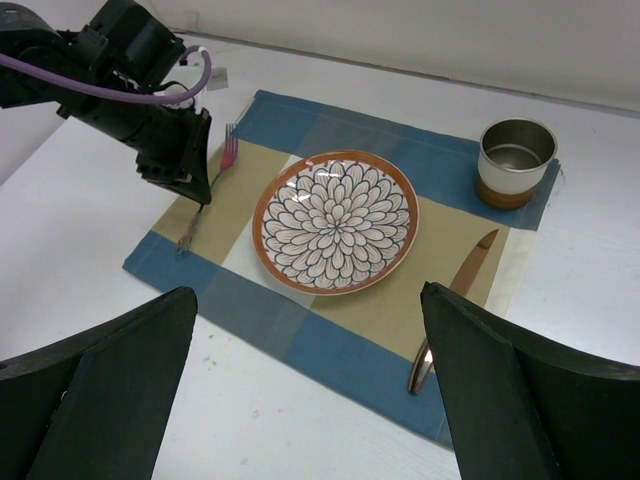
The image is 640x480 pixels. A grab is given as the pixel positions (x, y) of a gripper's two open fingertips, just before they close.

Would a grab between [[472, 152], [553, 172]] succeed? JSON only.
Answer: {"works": true}

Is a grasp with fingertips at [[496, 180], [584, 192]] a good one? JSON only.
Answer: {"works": false, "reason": "finger_hits_object"}

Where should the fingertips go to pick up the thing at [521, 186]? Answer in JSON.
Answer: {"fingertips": [[472, 151], [554, 169]]}

